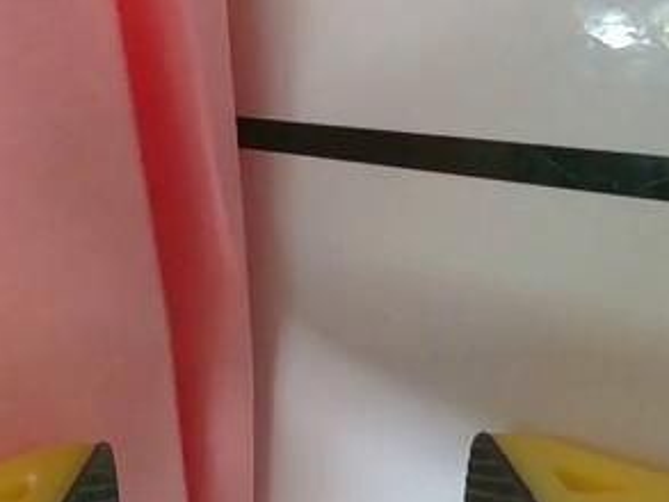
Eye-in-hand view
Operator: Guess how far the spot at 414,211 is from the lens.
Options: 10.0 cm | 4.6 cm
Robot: 10.0 cm
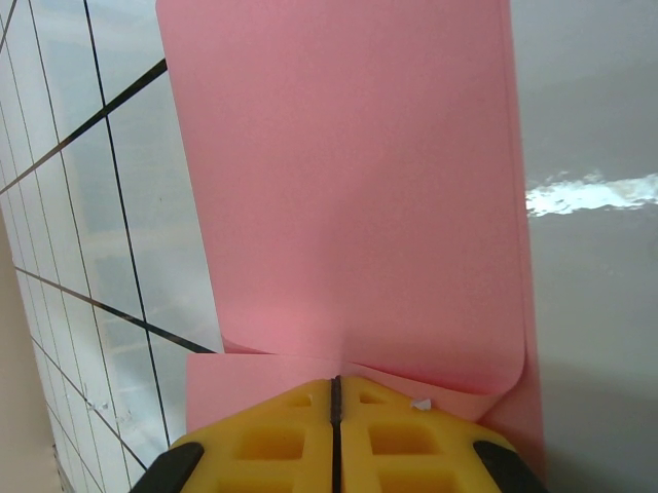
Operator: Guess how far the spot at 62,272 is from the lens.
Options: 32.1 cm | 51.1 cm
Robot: 32.1 cm
